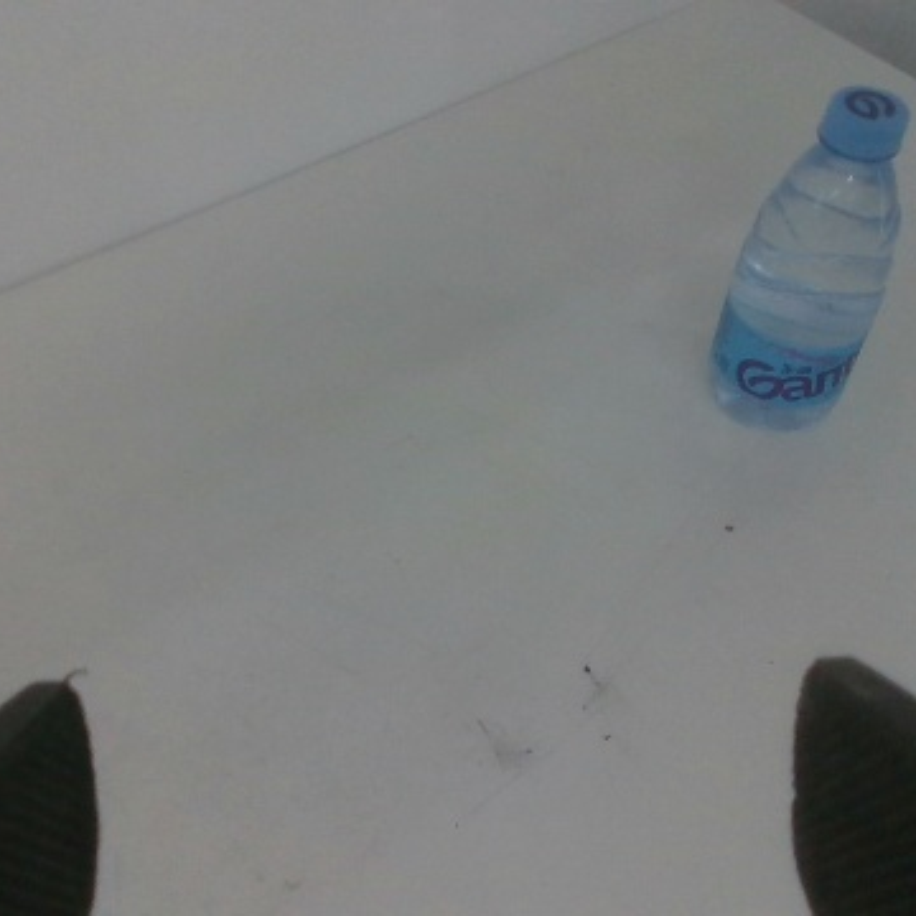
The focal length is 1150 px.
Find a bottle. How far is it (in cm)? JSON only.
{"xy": [818, 253], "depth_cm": 47.5}
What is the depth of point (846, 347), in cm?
51.0
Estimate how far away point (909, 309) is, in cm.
61.7
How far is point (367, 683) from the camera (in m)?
0.477
